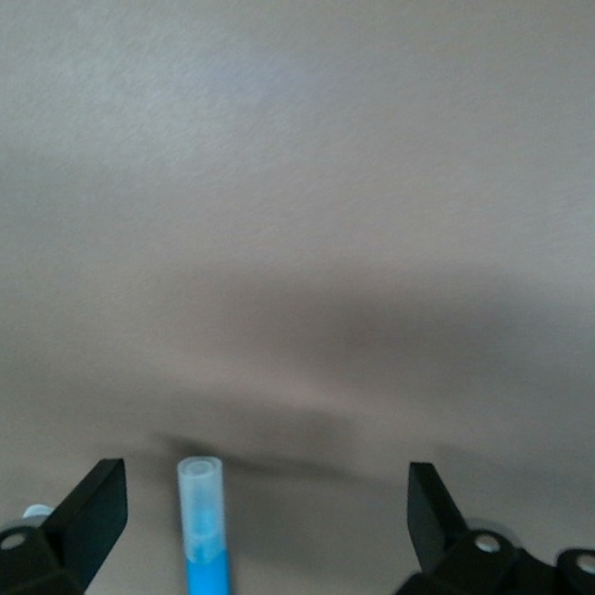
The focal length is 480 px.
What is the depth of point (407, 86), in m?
0.150
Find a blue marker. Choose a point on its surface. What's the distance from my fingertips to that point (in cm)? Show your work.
Where the fingertips would meet: pixel (272, 473), depth ~ 16.4 cm
Blue marker: pixel (200, 476), depth ~ 17.2 cm
Ahead = object depth - fingertip depth = 17.2 - 16.4 = 0.8 cm
Right of the fingertips ~ -2.7 cm
Down from the fingertips ~ 0.4 cm
Straight-line distance = sqrt(ahead**2 + right**2 + down**2) = sqrt(0.8**2 + (-2.7)**2 + 0.4**2) = 2.8 cm
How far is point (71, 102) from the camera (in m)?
0.154
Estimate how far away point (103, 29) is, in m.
0.149
